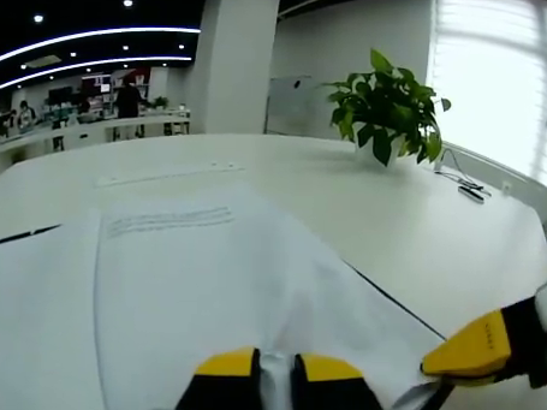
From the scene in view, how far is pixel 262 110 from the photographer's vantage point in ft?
9.640

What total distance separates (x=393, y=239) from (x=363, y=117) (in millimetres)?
500

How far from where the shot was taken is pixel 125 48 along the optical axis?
15.071ft

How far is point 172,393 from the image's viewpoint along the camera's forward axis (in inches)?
3.23

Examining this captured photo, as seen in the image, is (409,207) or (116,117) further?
(116,117)

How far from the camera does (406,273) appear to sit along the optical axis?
0.209m

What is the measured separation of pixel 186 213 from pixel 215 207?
35 millimetres

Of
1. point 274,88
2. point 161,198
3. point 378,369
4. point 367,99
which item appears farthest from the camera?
point 274,88

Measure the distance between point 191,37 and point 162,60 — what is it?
115.8 cm

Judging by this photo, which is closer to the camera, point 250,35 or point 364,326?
point 364,326

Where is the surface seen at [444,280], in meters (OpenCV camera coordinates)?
(0.170, 0.070, 0.201)

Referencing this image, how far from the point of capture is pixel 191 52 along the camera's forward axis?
18.368ft

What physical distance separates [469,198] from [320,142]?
703mm

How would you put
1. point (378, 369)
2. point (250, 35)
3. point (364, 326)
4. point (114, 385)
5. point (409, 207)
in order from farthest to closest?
point (250, 35)
point (409, 207)
point (364, 326)
point (378, 369)
point (114, 385)

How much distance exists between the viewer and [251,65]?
102.05 inches

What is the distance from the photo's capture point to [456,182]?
2.801 feet

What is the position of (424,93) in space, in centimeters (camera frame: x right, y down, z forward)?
(44.3, -34.9, 60.5)

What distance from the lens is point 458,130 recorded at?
5.676ft

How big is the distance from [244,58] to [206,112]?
0.764 m

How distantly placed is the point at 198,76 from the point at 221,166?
106.20 inches

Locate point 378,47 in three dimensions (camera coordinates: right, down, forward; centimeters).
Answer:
(111.7, -177.6, 222.5)

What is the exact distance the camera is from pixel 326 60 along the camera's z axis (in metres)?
2.833

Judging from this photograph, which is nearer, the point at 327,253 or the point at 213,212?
the point at 327,253
